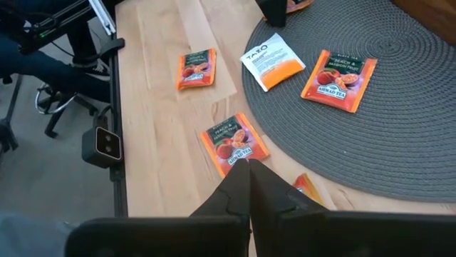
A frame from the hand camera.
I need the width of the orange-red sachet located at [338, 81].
Approximately 6.5 cm.
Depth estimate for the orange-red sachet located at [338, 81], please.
Approximately 28.0 cm.
